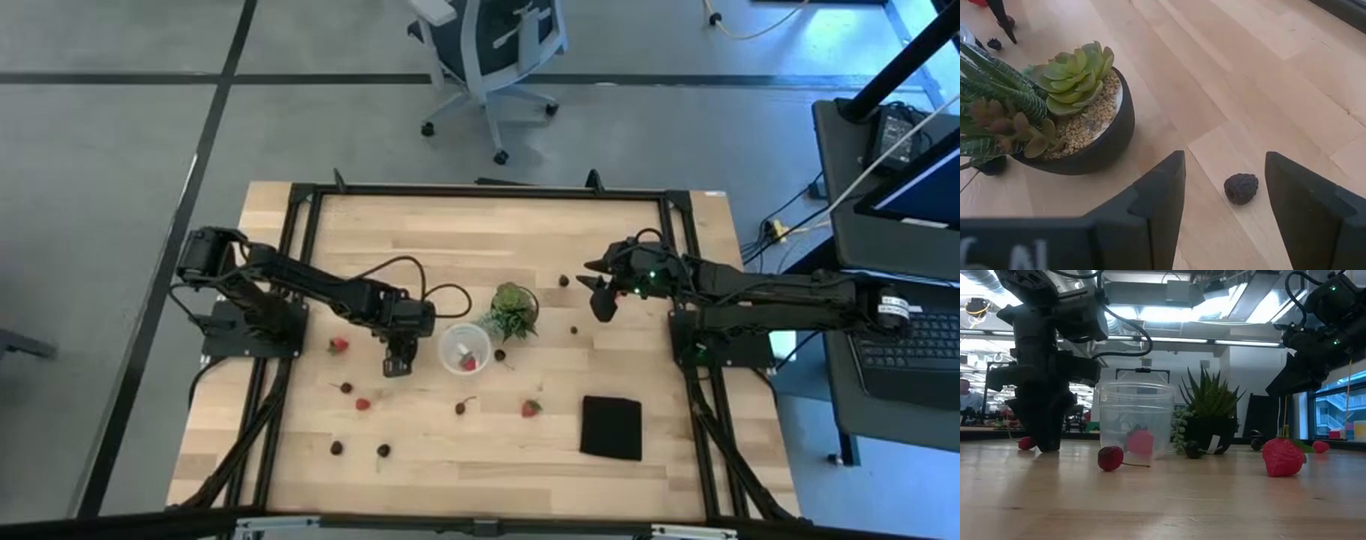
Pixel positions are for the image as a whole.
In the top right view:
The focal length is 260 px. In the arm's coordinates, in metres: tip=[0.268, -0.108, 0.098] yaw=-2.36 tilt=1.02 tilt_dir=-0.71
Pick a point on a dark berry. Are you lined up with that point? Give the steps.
Dark berry: at (1241, 187)
Spot straight below the gripper: (1236, 237)
Offset right in the picture ≈ 0.006 m
Offset up in the picture ≈ 0.032 m
Picture right, in the arm's axes = (cos(yaw), sin(yaw)) = (cos(-2.36), sin(-2.36)) = (-0.710, -0.704)
Picture up, in the arm's axes = (-sin(yaw), cos(yaw)) = (0.704, -0.710)
Move = offset right × picture right + offset up × picture up = 0.006 × (-0.710, -0.704) + 0.032 × (0.704, -0.710) = (0.018, -0.027) m
Target = tip + move = (0.268, -0.108) + (0.018, -0.027) = (0.286, -0.135) m
Length of the move = √(0.018² + (-0.027)²) = 0.032 m
Lined up (within 0.02 m)? 0.032 ≥ 0.02, so no
